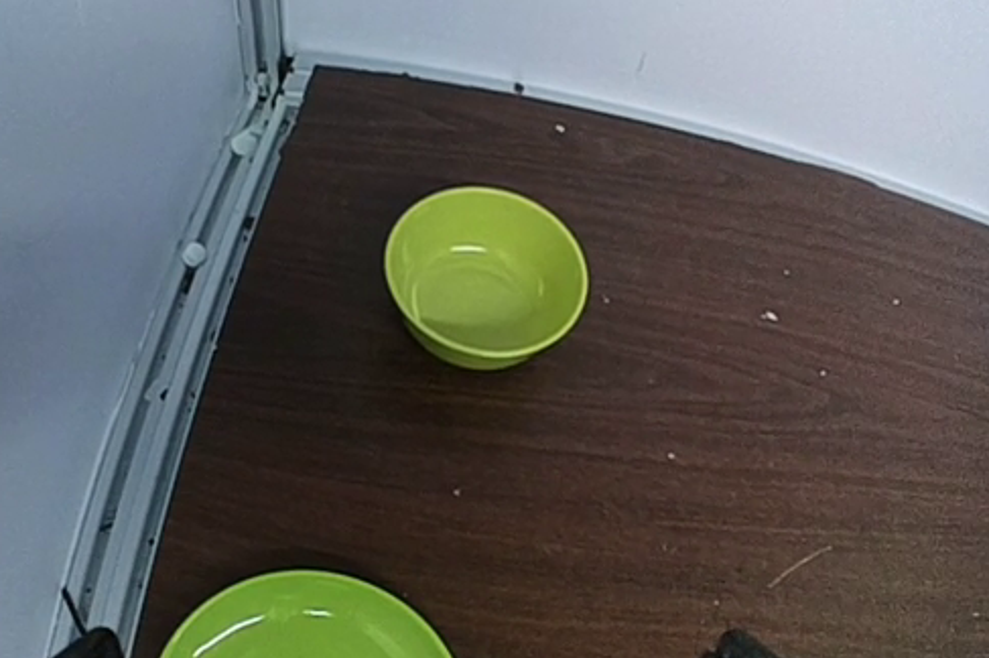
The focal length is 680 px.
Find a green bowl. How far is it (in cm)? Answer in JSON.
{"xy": [484, 269], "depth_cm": 41.8}
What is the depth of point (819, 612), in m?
0.331
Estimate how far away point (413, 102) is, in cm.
51.2
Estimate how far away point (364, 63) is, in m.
0.554
